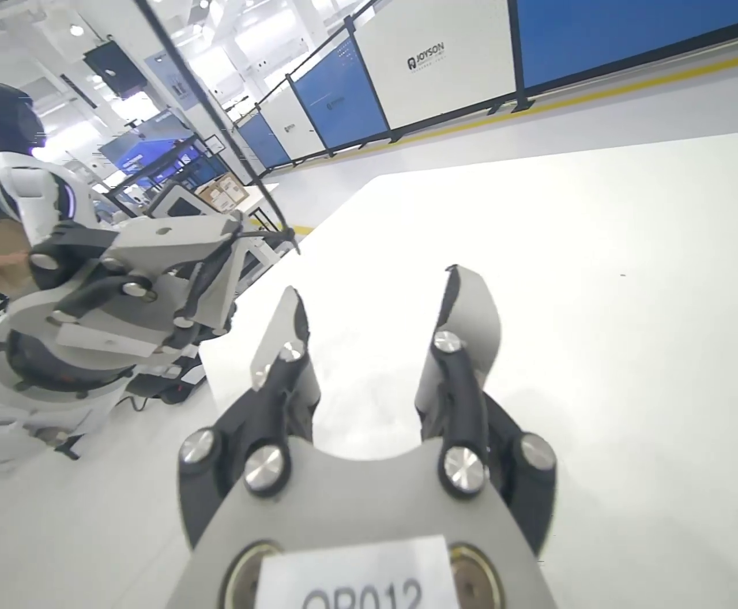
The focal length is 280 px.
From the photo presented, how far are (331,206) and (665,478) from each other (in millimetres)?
2515

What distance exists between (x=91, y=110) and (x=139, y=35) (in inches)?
46.99

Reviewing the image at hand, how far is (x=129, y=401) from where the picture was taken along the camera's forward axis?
189.1cm

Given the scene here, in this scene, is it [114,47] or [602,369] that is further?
[114,47]

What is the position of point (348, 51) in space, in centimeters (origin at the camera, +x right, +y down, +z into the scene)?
(-23.1, -231.8, 244.9)

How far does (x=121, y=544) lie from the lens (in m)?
1.143

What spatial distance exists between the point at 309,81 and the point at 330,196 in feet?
5.071

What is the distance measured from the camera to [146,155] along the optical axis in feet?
11.394

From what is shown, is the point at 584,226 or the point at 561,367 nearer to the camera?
the point at 561,367

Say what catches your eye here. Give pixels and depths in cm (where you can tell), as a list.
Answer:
- white bench (578,259): 26.0 cm
- thin black zip tie (230,143)

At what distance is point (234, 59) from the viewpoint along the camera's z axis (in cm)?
394.6

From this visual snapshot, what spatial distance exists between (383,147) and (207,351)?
289.0 cm

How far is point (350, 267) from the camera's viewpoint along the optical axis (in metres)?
0.445

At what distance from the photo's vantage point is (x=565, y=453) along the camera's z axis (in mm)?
169

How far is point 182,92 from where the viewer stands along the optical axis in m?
3.704

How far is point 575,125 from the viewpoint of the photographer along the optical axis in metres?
1.513

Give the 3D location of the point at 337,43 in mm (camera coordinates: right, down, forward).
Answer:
(-337, -2402, 2454)

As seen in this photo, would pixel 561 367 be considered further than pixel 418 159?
No
